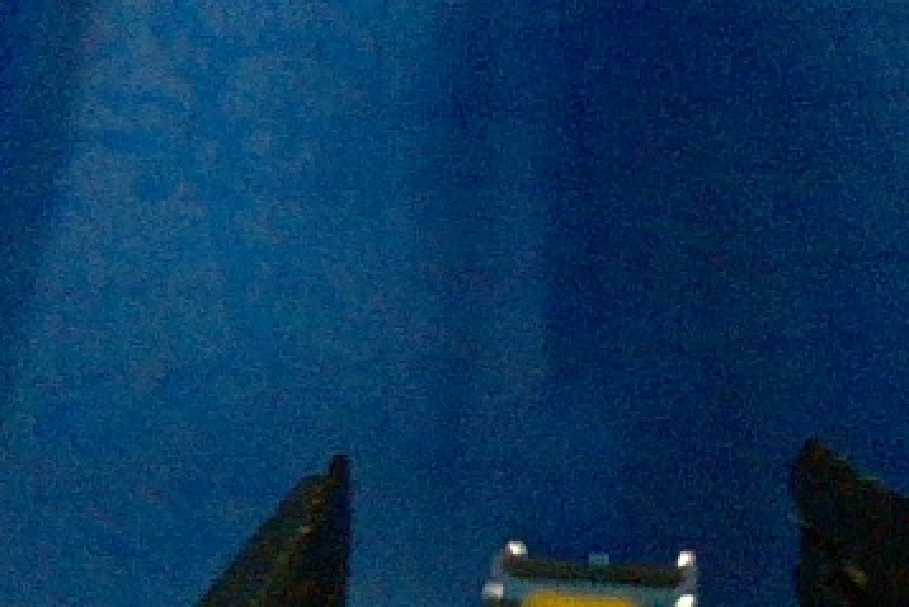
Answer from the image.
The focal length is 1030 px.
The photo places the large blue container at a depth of 347 millimeters.
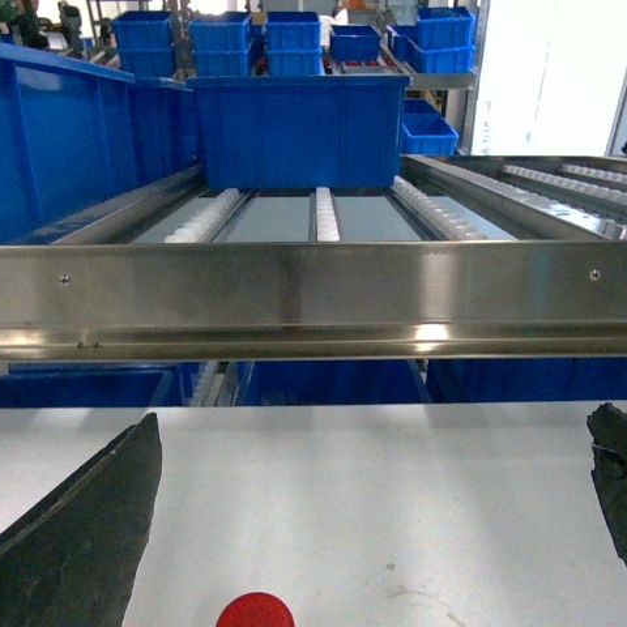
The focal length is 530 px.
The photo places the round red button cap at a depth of 267 millimeters.
